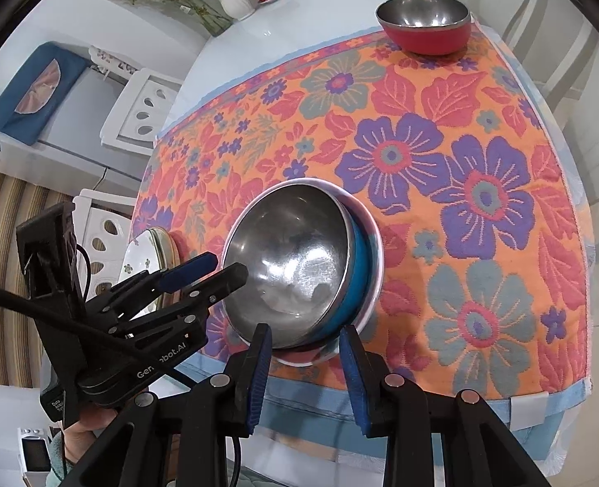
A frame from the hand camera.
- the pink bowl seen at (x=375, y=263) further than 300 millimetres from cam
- Nope.
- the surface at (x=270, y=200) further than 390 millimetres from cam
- Nope.
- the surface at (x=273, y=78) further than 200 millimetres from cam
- Yep.
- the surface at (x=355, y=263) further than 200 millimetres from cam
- Nope.
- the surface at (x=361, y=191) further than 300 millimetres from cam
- Nope.
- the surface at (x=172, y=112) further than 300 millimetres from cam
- Yep.
